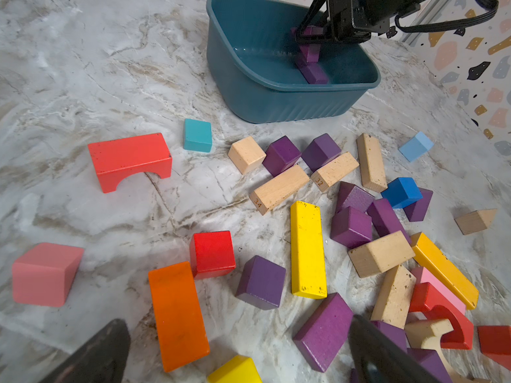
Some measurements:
(1) Suppose someone insists the bright blue wooden cube at x=403, y=193 is not farther from the camera than the orange block at x=182, y=338. Are they wrong or right?
Solution: wrong
(2) If the camera were focused on the orange block at x=182, y=338, would switching to the light blue block at x=198, y=129 mean focusing nearer?
Solution: no
(3) If you read the photo like a line of Hebrew text, does the bright blue wooden cube at x=403, y=193 come after or before the middle?
Solution: before
(4) Splitting the image with a vertical line between the bright blue wooden cube at x=403, y=193 and the light blue block at x=198, y=129, is the light blue block at x=198, y=129 in the left or right part?
Solution: left
